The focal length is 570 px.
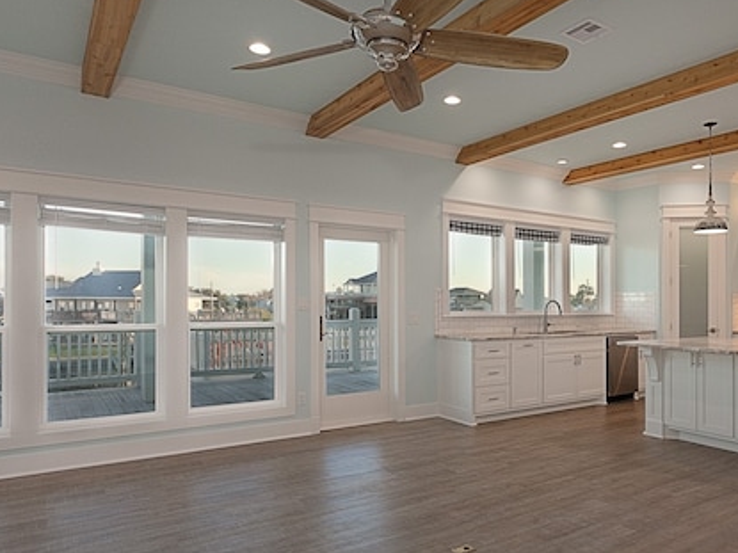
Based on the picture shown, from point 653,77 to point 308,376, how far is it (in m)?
3.98

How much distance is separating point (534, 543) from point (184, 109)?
14.1 ft

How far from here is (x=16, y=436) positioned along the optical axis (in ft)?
14.8

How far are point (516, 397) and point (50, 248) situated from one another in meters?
4.55

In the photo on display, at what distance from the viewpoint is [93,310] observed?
492 cm

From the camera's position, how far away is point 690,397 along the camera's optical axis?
4.80 meters

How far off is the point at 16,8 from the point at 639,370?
7138 millimetres

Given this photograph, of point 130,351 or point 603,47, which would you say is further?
point 130,351

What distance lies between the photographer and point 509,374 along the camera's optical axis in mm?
6082

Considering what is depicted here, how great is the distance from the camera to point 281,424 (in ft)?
17.9

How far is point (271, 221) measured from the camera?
5.53 metres

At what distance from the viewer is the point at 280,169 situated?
18.1ft

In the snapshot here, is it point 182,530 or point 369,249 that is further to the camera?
point 369,249

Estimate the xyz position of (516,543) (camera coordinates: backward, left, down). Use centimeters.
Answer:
(-294, -79, 142)

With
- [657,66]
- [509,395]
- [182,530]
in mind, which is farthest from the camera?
[509,395]

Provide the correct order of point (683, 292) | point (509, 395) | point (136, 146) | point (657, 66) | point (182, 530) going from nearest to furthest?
point (182, 530) → point (657, 66) → point (136, 146) → point (509, 395) → point (683, 292)

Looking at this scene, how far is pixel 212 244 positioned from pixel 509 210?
3.52m

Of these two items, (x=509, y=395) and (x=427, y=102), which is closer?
(x=427, y=102)

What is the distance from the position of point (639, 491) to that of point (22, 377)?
14.8 feet

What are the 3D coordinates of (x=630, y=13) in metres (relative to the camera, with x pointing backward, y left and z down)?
(-3.33, -1.57, -1.58)

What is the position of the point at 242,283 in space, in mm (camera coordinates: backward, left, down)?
(-5512, 1151, 73)

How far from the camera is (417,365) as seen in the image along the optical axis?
245 inches

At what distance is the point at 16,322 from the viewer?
4.53 metres
